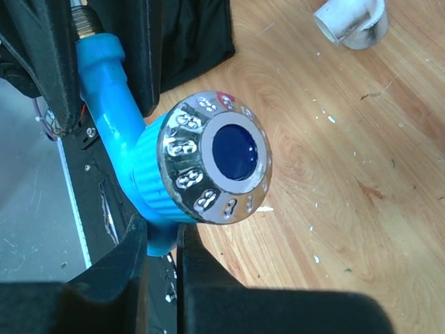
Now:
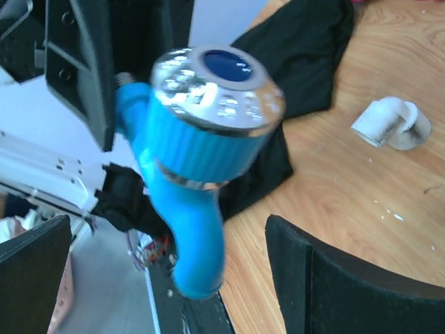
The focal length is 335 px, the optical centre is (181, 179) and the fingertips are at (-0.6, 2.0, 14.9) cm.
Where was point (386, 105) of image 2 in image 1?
out of view
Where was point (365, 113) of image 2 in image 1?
[333, 1]
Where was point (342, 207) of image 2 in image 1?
[280, 101]
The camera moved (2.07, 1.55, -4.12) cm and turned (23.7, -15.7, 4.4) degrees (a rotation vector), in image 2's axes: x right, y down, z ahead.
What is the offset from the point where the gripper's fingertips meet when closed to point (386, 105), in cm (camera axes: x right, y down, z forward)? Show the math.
In image 1: out of view, so can't triangulate
Depth: about 29.2 cm
Right of the camera: about 18.1 cm
Down from the camera: about -6.5 cm
Offset = (right, down, depth) - fingertips = (18.1, -6.5, 29.2) - (-0.6, 2.0, 14.9) = (18.7, -8.5, 14.3) cm
Between the fingers? no
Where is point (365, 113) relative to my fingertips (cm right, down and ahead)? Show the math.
In image 1: (333, 1)
Lens distortion: small
Without the rotation = (333, 1) rotated by (-23.7, 15.7, -4.4) degrees = (421, 125)
Parallax in x = 421 - 365 = 56 px
Pixels from centre = 421 - 181 = 240 px
Depth = (focal length * move right - pixels from centre * move ahead) / parallax = (335 * 2.07 - 240 * (-4.12)) / 56 = (693.45 - (-988.8)) / 56 = 1682.25 / 56 = 30.0 cm
Right of the camera: about 16.7 cm
Down from the camera: about -5.9 cm
Offset = (right, down, depth) - fingertips = (16.7, -5.9, 30.0) - (-0.6, 2.0, 14.9) = (17.3, -7.9, 15.1) cm
Between the fingers? no
